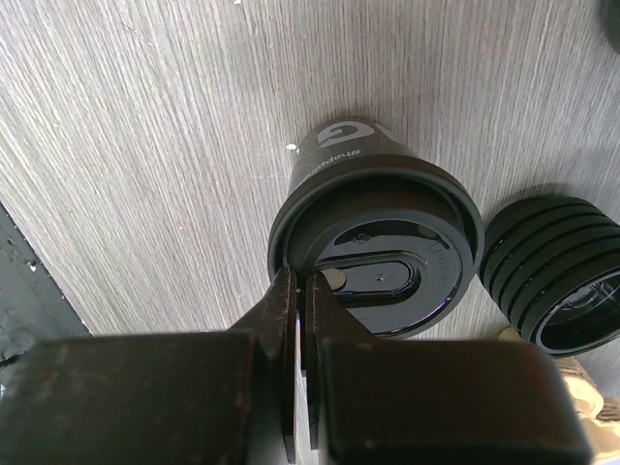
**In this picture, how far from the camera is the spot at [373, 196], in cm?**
13.1 cm.

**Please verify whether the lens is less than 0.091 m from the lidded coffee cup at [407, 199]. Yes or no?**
No.

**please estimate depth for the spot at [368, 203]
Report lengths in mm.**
130 mm.

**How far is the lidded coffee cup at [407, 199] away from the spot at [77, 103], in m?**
0.190 m.

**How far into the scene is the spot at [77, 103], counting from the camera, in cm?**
20.8 cm.

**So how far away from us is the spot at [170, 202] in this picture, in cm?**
25.0 cm.

